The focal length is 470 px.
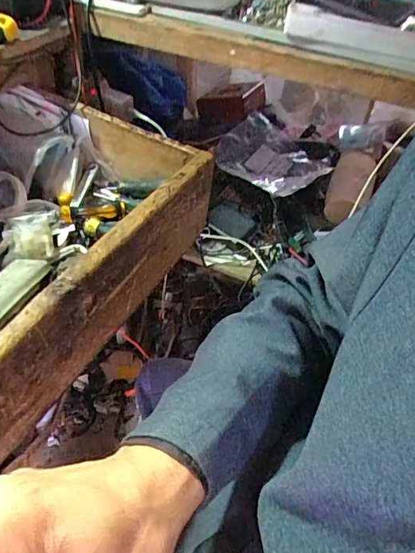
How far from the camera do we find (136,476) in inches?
9.07

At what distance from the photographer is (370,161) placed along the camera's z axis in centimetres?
87.6

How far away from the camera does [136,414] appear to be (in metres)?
1.078

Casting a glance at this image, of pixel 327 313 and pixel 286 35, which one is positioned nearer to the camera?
pixel 327 313

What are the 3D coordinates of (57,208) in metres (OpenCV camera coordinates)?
(-0.186, -0.084, 0.574)

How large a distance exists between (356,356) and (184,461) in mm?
110

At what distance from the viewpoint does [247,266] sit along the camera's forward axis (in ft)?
2.826

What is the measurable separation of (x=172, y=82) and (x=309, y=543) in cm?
99.5

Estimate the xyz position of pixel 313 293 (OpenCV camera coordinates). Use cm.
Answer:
(8.3, 1.3, 36.7)

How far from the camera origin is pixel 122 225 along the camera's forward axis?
44.6 centimetres

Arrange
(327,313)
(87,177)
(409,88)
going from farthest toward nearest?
(87,177) > (409,88) > (327,313)

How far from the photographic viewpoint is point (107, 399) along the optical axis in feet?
3.534

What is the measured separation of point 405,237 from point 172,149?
37.9 centimetres

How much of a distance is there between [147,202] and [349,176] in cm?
52.1

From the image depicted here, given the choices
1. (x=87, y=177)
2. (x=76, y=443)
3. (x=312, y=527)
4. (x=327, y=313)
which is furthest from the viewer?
(x=76, y=443)

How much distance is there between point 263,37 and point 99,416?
0.836 m

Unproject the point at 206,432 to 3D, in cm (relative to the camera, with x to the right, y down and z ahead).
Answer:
(-0.1, 8.8, 26.2)

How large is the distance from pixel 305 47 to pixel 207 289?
0.607 metres

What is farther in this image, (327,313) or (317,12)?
(317,12)

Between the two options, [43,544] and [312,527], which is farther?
[312,527]

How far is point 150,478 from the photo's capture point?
232 mm

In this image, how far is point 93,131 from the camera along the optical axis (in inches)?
24.38

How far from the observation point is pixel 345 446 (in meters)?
0.232
